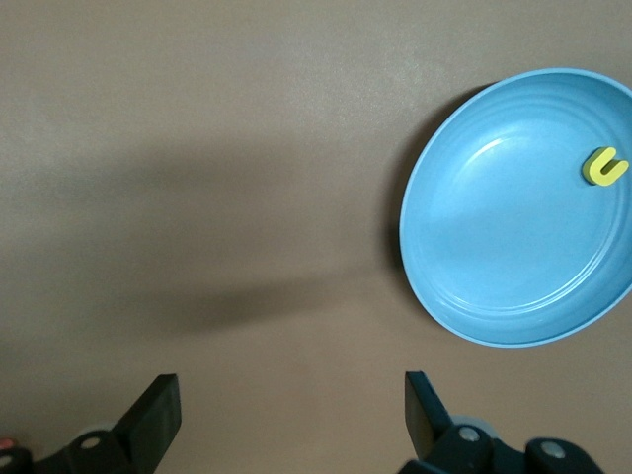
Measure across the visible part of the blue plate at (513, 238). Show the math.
Real size ≈ 19.3 cm
Edges: (515, 76), (515, 347)
Apparent size = 347 − 76 = 271 px
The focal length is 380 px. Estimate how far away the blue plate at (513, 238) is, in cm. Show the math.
Distance = focal length × real size ÷ apparent size = 380 × 19.3 ÷ 271 = 27.1 cm
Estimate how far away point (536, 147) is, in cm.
27.1
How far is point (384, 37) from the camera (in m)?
0.247
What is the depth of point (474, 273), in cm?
29.3
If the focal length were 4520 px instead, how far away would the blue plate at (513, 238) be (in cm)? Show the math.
Distance = focal length × real size ÷ apparent size = 4520 × 19.3 ÷ 271 = 321.9 cm
